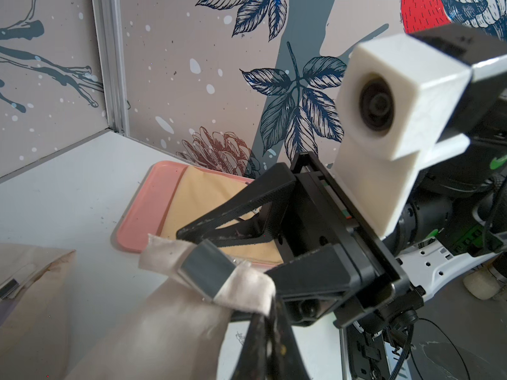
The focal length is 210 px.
I need the width of the metal buckle at x=207, y=273.

20 millimetres

Quick one: depth of the metal buckle at x=207, y=273?

96 millimetres

